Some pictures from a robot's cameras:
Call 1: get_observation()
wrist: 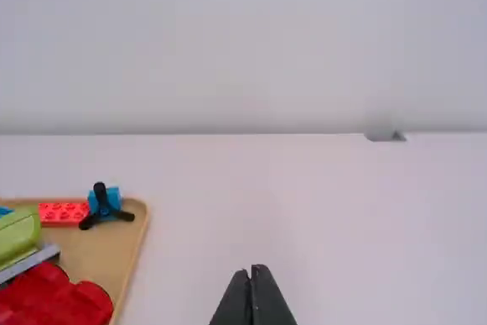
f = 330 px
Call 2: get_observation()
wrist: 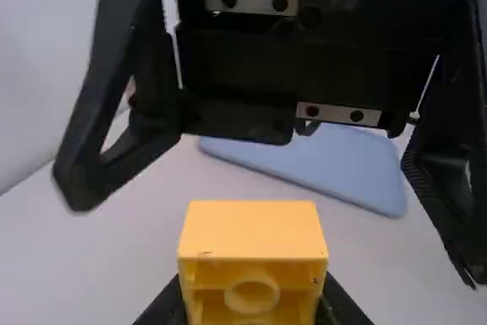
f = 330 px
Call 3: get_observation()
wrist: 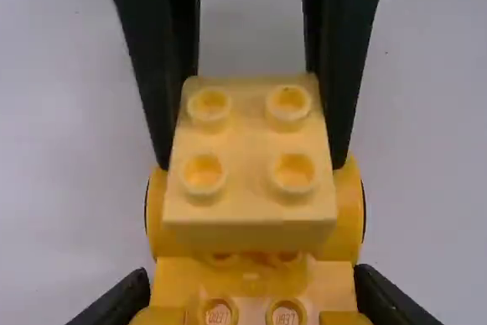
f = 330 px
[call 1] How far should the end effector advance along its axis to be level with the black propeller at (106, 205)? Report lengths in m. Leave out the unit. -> 0.237
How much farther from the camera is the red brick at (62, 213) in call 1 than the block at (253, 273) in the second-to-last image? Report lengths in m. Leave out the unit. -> 0.296
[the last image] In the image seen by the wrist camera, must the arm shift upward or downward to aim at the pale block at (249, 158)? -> up
